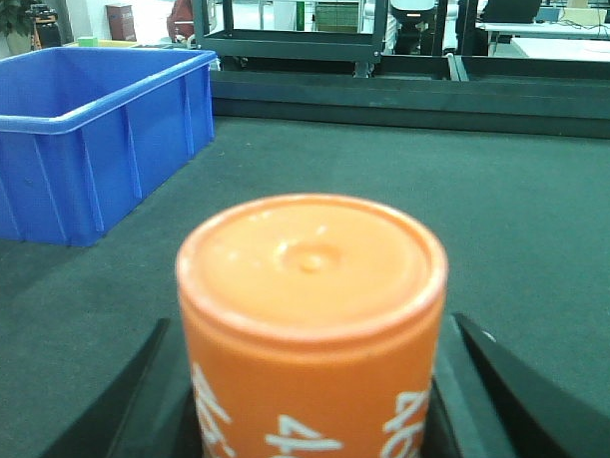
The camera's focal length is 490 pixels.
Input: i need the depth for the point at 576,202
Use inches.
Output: That's 28.7 inches.
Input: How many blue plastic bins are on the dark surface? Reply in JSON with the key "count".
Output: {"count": 1}
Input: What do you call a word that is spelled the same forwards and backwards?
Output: A word like that is called a palindrome.
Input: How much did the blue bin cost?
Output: Can't tell from the photo.
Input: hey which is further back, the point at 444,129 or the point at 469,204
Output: The point at 444,129 is the more distant one.
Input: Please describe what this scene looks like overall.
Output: A rounded orange object with white markings is very close to the camera, above a dark work surface. A blue plastic bin sits on the left. Behind the work surface are a dark metal frame and a room with white tables.
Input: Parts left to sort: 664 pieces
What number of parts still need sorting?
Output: 664 pieces
